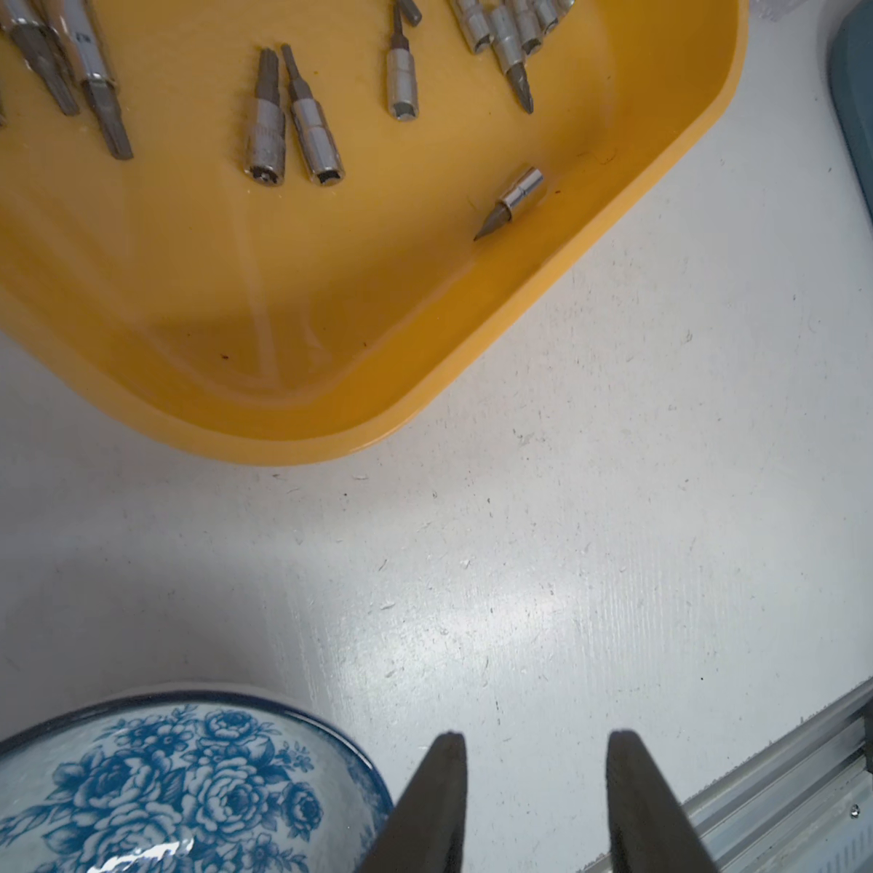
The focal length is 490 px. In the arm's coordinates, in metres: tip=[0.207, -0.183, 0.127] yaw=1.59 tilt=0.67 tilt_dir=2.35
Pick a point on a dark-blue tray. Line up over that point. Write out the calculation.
Dark-blue tray: pixel (869, 190)
Where the gripper would land: (354, 585)
Error right in the picture ~ 0.355 m
Error up in the picture ~ 0.218 m
Picture right, in the arm's axes = (cos(yaw), sin(yaw)) = (cos(1.59), sin(1.59)) = (-0.019, 1.000)
Picture up, in the arm's axes = (-sin(yaw), cos(yaw)) = (-1.000, -0.019)
Move = error right * picture right + error up * picture up = 0.355 * (-0.019, 1.000) + 0.218 * (-1.000, -0.019) = (-0.225, 0.351) m
Goal = tip + move = (0.207, -0.183) + (-0.225, 0.351) = (-0.018, 0.168) m
Distance to move = sqrt((-0.225)**2 + 0.351**2) = 0.417 m
Lined up already (within 0.02 m)? 0.417 >= 0.02, so no
